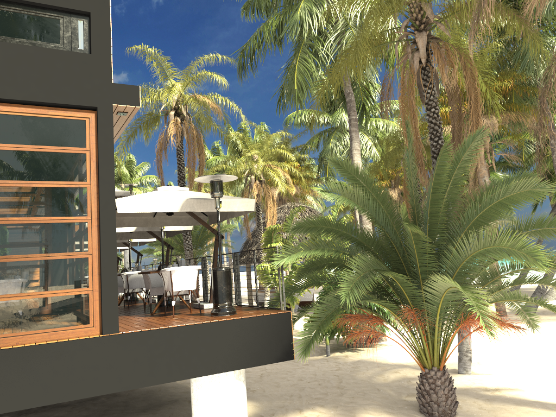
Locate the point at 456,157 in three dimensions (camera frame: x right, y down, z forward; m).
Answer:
(2.98, -0.70, 8.01)

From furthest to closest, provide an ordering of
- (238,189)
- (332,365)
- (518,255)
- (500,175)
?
1. (238,189)
2. (500,175)
3. (332,365)
4. (518,255)

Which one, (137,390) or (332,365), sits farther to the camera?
(332,365)

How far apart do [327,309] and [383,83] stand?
20.9 feet

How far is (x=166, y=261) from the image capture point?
12130mm

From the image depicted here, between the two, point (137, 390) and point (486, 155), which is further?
point (486, 155)

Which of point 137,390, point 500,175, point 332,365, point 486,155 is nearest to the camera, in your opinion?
point 137,390

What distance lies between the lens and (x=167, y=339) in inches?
249

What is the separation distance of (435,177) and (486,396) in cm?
411

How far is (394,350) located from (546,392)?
4.98 m

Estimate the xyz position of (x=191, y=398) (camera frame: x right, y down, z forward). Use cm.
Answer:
(-124, 288, 694)

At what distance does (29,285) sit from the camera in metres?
5.74

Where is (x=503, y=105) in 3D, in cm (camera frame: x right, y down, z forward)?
(940, -391, 2010)

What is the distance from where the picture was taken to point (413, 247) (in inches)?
290

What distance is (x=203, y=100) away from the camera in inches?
868

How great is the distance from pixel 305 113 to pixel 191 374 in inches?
1082

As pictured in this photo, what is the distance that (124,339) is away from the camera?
19.9ft

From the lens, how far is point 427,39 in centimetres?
1042

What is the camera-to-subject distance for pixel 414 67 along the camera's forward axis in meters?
10.3

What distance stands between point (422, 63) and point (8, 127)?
8266mm

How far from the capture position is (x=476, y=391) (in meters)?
8.62

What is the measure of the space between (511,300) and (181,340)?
182 inches

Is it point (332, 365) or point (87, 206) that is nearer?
point (87, 206)
